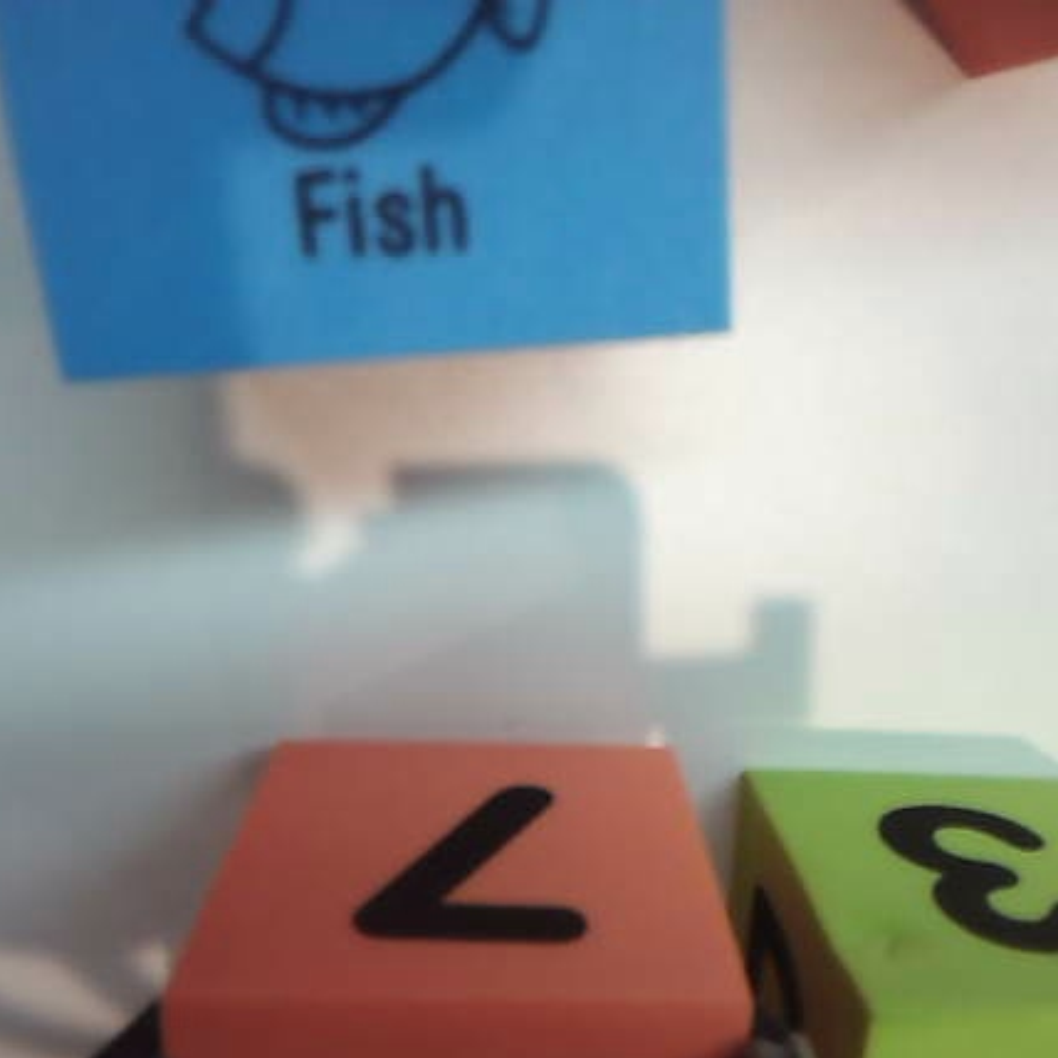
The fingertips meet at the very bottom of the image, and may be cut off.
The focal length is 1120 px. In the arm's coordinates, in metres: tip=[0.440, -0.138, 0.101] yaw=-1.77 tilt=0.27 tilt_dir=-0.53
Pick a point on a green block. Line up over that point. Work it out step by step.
Green block: pixel (1032, 1007)
Going straight down, the gripper lands at: (457, 1046)
Error right in the picture ~ 0.055 m
Error up in the picture ~ -0.004 m
Picture right, in the arm's axes = (cos(yaw), sin(yaw)) = (cos(-1.77), sin(-1.77)) = (-0.198, -0.980)
Picture up, in the arm's axes = (-sin(yaw), cos(yaw)) = (0.980, -0.198)
Move = error right * picture right + error up * picture up = 0.055 * (-0.198, -0.980) + (-0.004) * (0.980, -0.198) = (-0.015, -0.053) m
Target = tip + move = (0.440, -0.138) + (-0.015, -0.053) = (0.425, -0.191) m
Distance to move = sqrt((-0.015)**2 + (-0.053)**2) = 0.055 m
Lined up to begin with (within 0.02 m)? 0.055 >= 0.02, so no
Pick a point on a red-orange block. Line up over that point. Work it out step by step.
Red-orange block: pixel (461, 970)
Going straight down, the gripper lands at: (457, 1046)
Error right in the picture ~ -0.001 m
Error up in the picture ~ 0.008 m
Picture right, in the arm's axes = (cos(yaw), sin(yaw)) = (cos(-1.77), sin(-1.77)) = (-0.198, -0.980)
Picture up, in the arm's axes = (-sin(yaw), cos(yaw)) = (0.980, -0.198)
Move = error right * picture right + error up * picture up = -0.001 * (-0.198, -0.980) + 0.008 * (0.980, -0.198) = (0.008, -0.001) m
Target = tip + move = (0.440, -0.138) + (0.008, -0.001) = (0.448, -0.139) m
Distance to move = sqrt(0.008**2 + (-0.001)**2) = 0.008 m
Lined up to begin with (within 0.02 m)? 0.008 < 0.02, so yes
